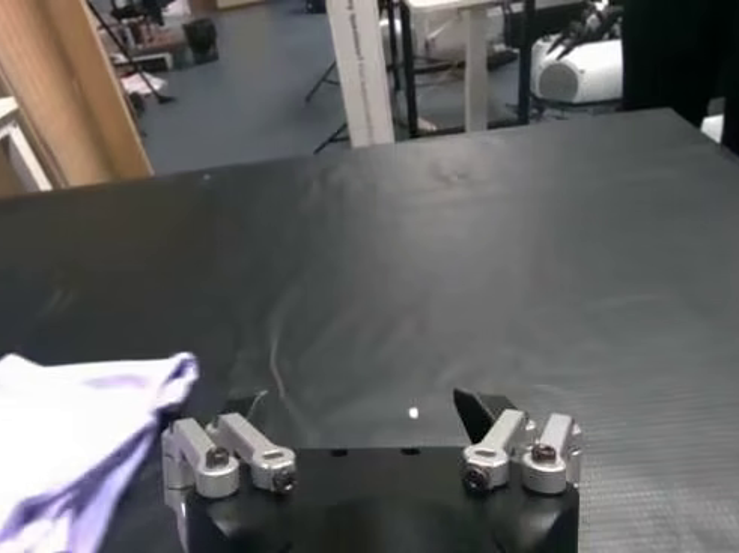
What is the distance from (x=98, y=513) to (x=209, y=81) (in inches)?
178.02

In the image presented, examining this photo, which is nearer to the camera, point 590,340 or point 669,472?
point 669,472

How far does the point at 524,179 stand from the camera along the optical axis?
480 mm

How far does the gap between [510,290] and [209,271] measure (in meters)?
0.25

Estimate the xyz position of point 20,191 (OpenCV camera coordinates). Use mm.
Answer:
(-1485, -362, 2010)

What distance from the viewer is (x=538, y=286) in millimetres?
359

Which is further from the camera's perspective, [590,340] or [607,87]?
[607,87]

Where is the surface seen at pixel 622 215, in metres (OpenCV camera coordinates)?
(0.204, -0.049, 0.413)

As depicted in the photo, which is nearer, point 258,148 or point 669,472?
point 669,472

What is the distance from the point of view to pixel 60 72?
2085 millimetres

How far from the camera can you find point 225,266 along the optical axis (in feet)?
1.41

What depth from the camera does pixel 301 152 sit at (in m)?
2.73

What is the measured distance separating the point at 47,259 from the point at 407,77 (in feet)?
6.48

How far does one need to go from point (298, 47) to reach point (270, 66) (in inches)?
23.63

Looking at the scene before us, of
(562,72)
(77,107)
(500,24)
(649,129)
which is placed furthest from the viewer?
(500,24)

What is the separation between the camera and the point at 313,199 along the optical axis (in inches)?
19.87

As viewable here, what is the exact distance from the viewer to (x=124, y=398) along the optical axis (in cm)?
30.9

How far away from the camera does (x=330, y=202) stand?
49.5 centimetres

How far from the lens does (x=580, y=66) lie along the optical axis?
8.181 feet

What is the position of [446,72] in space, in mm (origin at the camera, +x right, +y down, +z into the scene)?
(480, -1287, 3181)

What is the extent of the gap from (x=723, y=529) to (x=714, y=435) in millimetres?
50

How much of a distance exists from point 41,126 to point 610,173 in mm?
2160

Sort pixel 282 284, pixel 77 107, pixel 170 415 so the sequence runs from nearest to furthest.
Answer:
pixel 170 415, pixel 282 284, pixel 77 107
